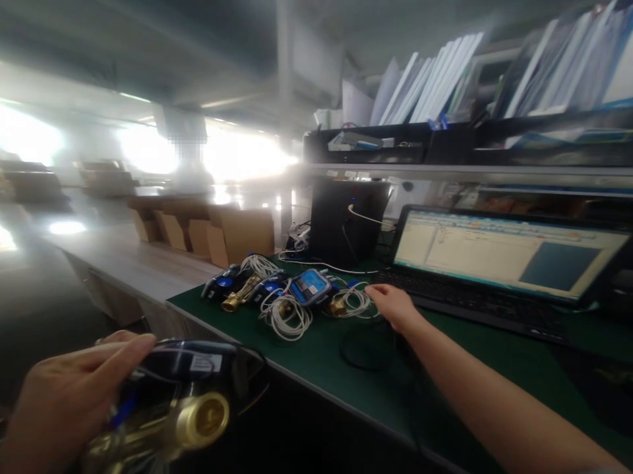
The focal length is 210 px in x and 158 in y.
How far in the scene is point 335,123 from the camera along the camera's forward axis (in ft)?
2.070

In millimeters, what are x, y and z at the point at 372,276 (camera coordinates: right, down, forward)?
(180, 172, 674)

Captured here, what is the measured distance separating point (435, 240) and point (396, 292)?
12.22 inches

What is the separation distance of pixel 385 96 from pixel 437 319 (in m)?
0.752

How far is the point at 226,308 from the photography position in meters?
0.503

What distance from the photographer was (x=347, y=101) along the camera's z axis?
593 millimetres

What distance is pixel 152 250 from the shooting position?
0.972 meters

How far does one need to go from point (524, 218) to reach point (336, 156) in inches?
20.55

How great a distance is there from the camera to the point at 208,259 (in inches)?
33.87

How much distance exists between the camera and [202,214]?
0.828m

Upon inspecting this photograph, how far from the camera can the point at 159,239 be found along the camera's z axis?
1.035 meters

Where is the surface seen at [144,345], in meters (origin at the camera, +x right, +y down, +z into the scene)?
(-0.139, 0.117, 0.165)

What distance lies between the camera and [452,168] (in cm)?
52.7

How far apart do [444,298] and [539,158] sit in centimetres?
47.6

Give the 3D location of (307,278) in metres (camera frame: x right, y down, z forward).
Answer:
(-0.023, 0.146, 0.545)

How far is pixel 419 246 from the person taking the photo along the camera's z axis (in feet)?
2.035

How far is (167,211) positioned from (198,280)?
481 millimetres
